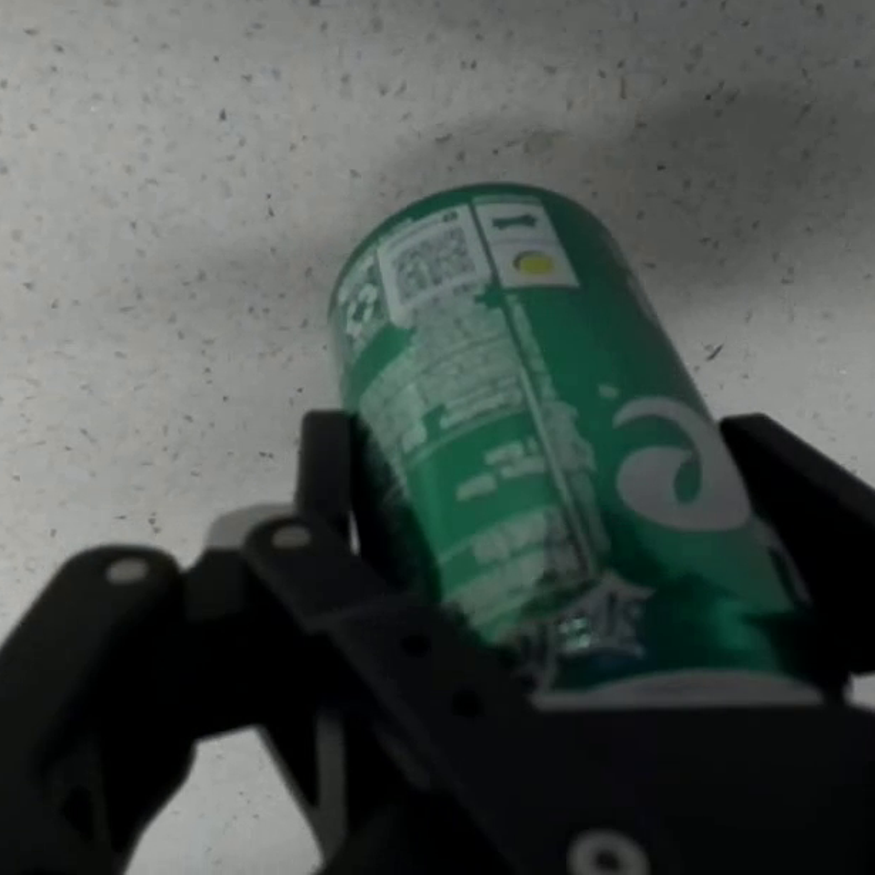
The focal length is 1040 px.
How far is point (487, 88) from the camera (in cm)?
25.5
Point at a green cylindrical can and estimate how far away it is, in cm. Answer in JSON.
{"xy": [582, 535], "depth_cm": 12.5}
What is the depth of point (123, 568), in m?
0.12
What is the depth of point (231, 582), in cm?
11.9
